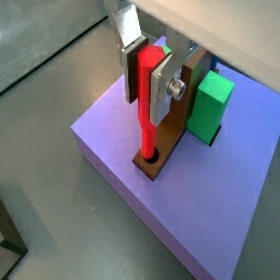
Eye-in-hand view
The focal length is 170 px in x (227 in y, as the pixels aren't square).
How far away does the peg at (146, 104) sit from the point where this was shot (cm)? Reply in plain English. About 14.8 cm.
hey which is further back, point (48, 114) or point (99, 43)
Reply in plain English. It's point (99, 43).
Work out how far point (179, 193) is from the camera's viewpoint. [cm] Reply in plain English. 19.0 cm from the camera.
